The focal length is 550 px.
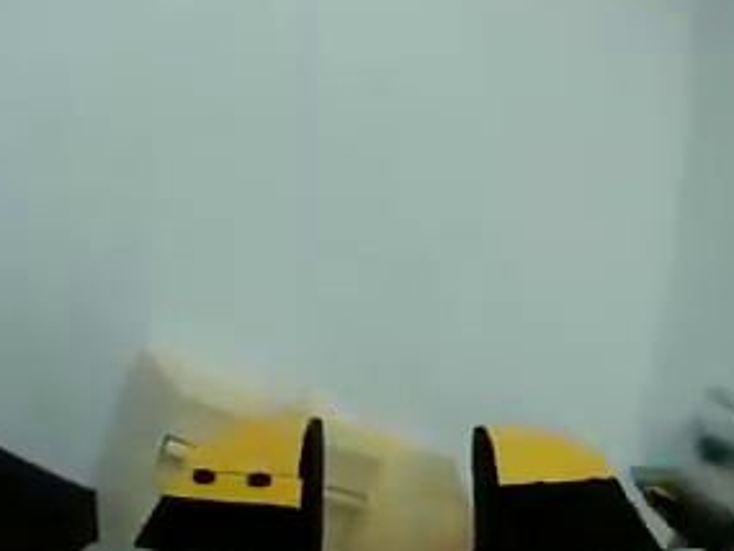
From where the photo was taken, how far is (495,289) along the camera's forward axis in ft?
2.149

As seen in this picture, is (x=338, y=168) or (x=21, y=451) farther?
(x=338, y=168)

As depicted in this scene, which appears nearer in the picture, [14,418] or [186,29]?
[14,418]

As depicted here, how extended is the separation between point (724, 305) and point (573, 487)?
84.9cm

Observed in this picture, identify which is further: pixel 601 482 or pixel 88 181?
pixel 88 181

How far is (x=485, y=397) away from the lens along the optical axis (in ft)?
2.111

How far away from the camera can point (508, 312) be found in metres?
0.664

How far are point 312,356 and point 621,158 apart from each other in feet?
1.943

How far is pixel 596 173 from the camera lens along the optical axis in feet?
2.496

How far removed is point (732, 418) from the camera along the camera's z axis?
0.701 feet

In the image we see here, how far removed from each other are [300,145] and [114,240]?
8.23 inches

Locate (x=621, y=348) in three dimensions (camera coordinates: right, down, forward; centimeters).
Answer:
(38.7, 12.5, 77.3)

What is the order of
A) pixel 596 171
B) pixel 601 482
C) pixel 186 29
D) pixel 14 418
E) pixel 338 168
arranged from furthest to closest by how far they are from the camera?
pixel 596 171, pixel 338 168, pixel 186 29, pixel 14 418, pixel 601 482

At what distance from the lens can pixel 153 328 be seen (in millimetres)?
468

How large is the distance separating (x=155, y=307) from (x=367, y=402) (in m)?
0.236

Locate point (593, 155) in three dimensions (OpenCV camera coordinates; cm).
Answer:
(34.3, -17.4, 75.9)

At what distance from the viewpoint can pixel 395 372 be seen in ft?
1.923

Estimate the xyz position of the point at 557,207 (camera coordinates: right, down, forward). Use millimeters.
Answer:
(261, -89, 714)

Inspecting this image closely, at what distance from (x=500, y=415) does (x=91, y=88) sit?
0.585 meters

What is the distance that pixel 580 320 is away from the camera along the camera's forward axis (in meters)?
0.728

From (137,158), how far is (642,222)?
752 mm

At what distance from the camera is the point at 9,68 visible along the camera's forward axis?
39.8 centimetres

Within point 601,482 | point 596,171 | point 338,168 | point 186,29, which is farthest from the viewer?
point 596,171
